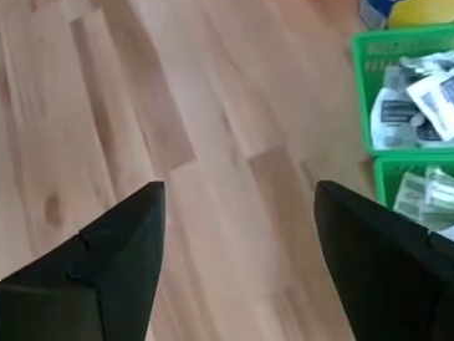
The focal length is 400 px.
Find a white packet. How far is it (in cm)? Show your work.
Position in the image: (394, 108)
Edges: (371, 118), (409, 118)
Apparent size = 409 − 371 = 38 px
Physical size ≈ 3.2 cm
Distance = focal length × physical size / apparent size = 400 × 3.2 / 38 = 33.7 cm
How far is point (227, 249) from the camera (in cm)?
35.6
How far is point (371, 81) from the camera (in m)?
0.386
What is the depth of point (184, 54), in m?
0.443
